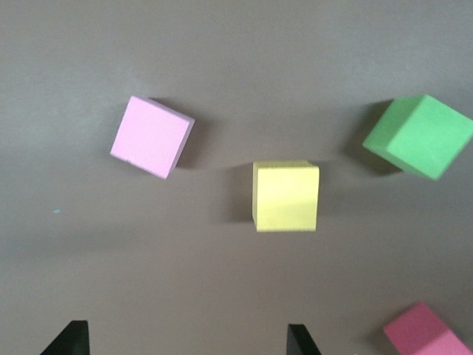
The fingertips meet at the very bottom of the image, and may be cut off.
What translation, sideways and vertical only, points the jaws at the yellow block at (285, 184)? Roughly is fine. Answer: Right 0.08 metres / up 0.07 metres
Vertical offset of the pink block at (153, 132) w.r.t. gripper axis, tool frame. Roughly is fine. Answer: Up 0.12 metres
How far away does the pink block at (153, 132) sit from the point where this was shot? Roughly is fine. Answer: Approx. 0.32 metres
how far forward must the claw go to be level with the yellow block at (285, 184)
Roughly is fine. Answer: Approx. 0.17 metres
